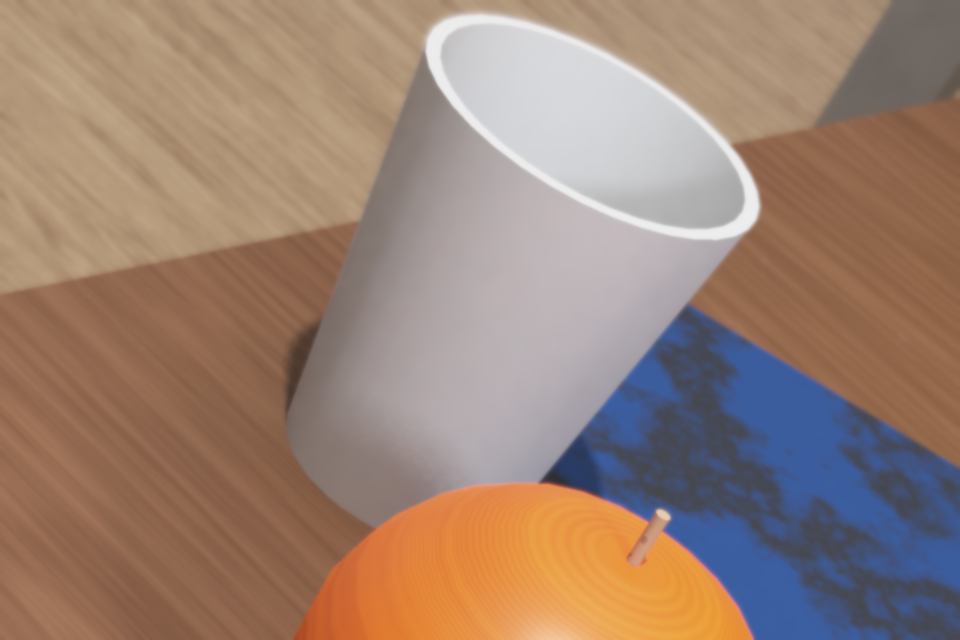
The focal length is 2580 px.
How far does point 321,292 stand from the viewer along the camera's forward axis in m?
0.594

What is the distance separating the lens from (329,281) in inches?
23.63

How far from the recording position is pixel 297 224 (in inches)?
100.25

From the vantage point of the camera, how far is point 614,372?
1.678ft

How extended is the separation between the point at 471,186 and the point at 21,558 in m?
0.107

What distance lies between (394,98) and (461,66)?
237.0cm

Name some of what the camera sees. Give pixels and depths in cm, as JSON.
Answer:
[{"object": "cup", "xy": [508, 265], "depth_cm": 48.7}]

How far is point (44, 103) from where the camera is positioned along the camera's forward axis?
2506mm

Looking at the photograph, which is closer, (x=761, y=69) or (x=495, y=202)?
(x=495, y=202)

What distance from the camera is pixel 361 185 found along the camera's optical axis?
267.8cm

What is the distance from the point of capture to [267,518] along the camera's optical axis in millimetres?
512

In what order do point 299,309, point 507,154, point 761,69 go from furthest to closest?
point 761,69 → point 299,309 → point 507,154

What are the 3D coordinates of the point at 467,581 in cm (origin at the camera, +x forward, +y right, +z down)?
(40.0, -0.2, 4.1)

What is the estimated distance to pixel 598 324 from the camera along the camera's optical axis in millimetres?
495

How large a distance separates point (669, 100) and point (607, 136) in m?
0.016

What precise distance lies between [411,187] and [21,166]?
1941 mm

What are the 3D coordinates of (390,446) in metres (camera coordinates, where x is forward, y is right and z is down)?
(0.516, -0.018, 0.025)

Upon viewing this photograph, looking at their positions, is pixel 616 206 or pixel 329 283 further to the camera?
pixel 329 283
